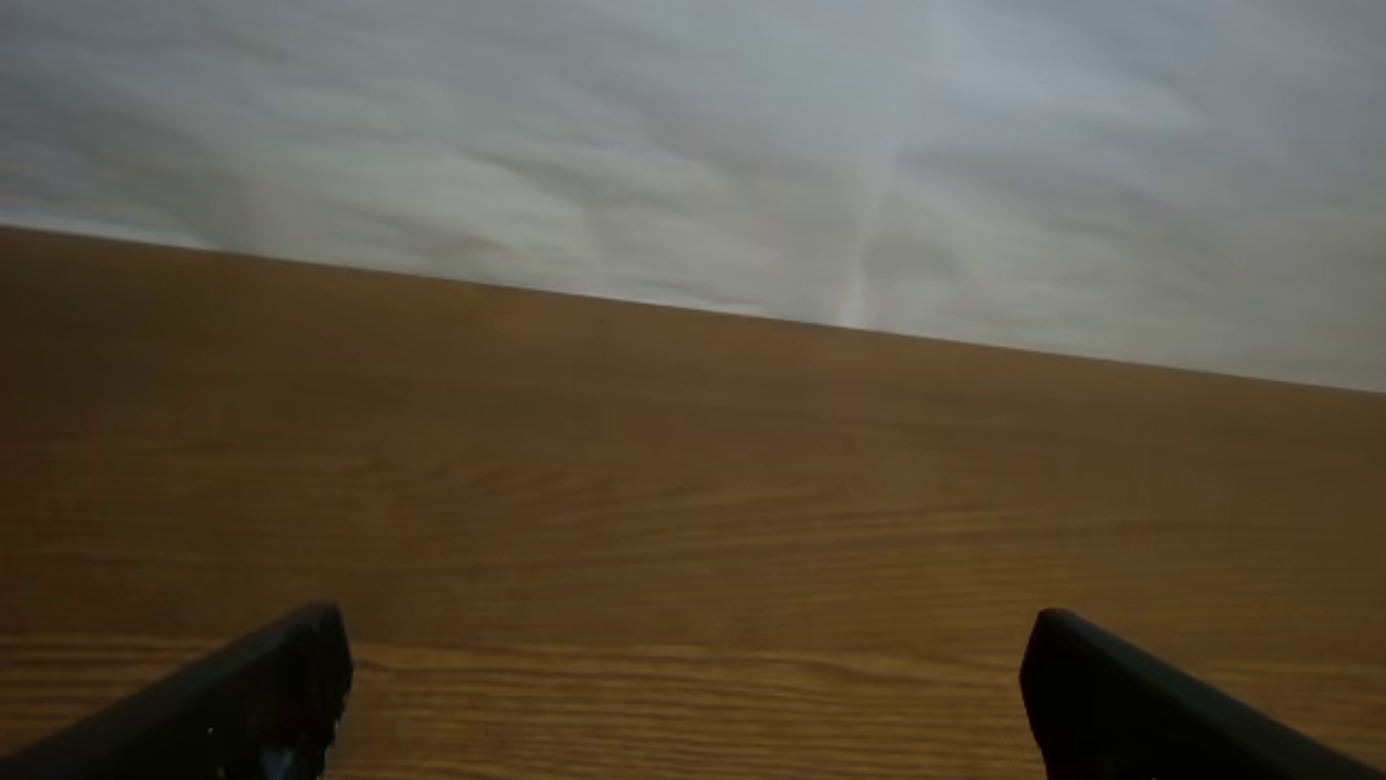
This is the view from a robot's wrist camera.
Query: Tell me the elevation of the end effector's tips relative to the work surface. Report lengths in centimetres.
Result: 17.4
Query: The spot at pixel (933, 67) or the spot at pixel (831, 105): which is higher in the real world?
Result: spot at pixel (933, 67)
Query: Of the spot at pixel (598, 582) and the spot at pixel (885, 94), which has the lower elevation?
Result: spot at pixel (598, 582)
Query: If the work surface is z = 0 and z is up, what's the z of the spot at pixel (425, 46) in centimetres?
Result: 18.5
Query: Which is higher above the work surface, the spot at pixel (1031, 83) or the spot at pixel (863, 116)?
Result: spot at pixel (1031, 83)
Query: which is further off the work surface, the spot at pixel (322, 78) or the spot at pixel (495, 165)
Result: spot at pixel (322, 78)
